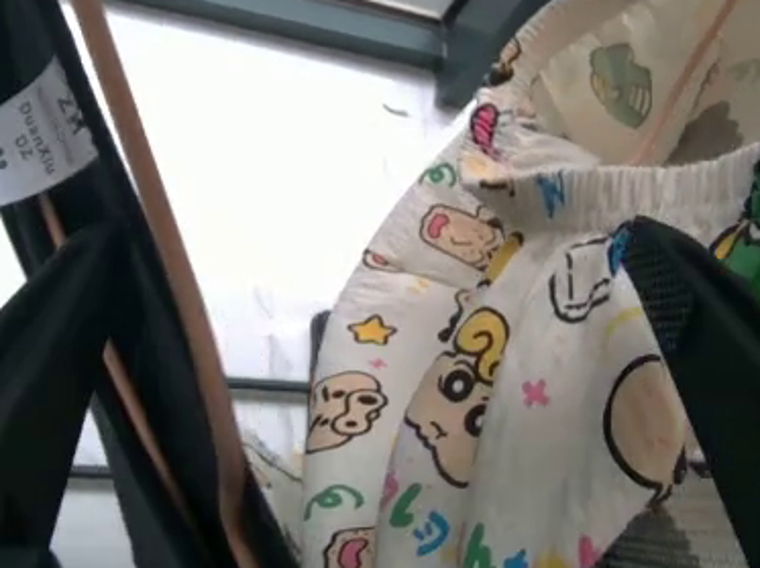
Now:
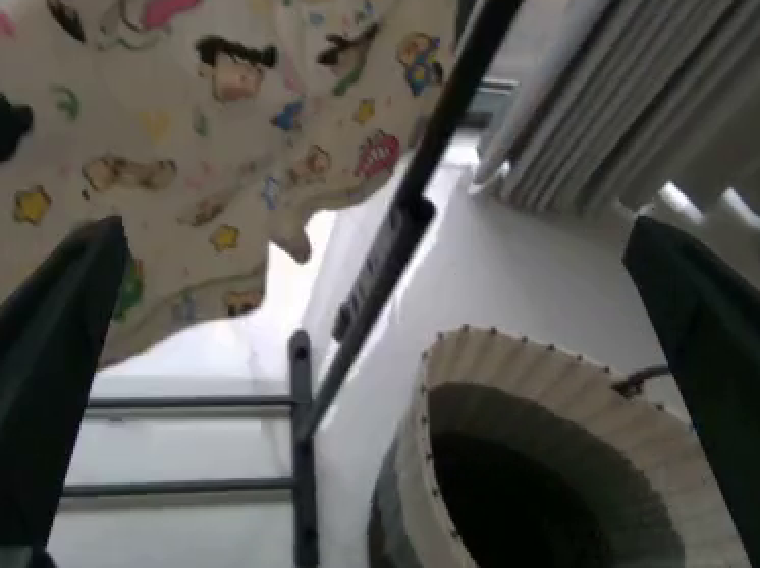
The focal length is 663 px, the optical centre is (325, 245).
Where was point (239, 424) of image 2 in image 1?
[256, 405]
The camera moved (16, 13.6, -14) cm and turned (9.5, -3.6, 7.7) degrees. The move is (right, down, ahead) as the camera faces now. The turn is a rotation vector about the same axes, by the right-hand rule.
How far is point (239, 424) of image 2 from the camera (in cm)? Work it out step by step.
Match in image 1: (256, 405)
Lens distortion: small
Corrected for the turn = (256, 405) rotated by (-9.5, 3.6, -7.7) degrees = (326, 532)
Disparity in y = 532 - 424 = 108 px
Pixels from centre = 532 - 245 = 287 px
Depth = (focal length × move down - pixels from centre × move ahead) / disparity = (663 × 13.6 - 287 × (-14)) / 108 = (9016.8 - (-4018)) / 108 = 13034.8 / 108 = 120.7 cm
